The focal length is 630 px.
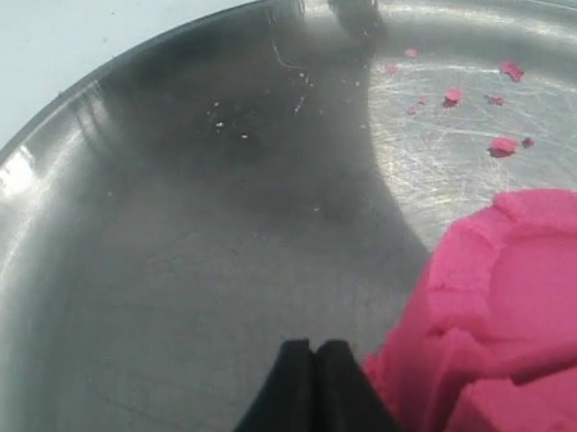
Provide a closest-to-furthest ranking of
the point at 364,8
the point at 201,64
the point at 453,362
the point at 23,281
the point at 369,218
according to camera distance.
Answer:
the point at 453,362 → the point at 23,281 → the point at 369,218 → the point at 201,64 → the point at 364,8

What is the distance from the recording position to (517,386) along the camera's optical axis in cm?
10.5

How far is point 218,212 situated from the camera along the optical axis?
0.594 ft

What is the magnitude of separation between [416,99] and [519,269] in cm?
10.4

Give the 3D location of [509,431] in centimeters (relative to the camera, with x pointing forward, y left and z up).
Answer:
(9.7, -3.4, -3.3)

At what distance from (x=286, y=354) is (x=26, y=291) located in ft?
0.25

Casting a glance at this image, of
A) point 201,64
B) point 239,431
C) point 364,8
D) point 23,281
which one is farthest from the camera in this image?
point 364,8

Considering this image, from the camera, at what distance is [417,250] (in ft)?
0.58

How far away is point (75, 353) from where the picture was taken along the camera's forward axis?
14.9 centimetres

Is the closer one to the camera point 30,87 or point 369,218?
point 369,218

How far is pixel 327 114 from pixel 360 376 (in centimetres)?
12.3

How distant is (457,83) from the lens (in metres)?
0.22

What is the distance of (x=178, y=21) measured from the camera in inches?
9.38

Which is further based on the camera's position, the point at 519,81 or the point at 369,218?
the point at 519,81

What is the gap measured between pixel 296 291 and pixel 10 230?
0.07m

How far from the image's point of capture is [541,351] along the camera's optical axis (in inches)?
4.39

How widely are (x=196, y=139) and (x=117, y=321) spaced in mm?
64

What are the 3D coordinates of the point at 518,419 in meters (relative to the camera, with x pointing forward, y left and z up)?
(0.099, -0.036, -0.032)

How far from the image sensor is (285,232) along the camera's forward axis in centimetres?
17.8

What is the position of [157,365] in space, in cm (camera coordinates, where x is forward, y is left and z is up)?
(15.0, 3.1, -3.5)

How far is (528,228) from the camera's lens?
130mm

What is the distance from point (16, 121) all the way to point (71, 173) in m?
0.04

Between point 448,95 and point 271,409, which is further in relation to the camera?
point 448,95
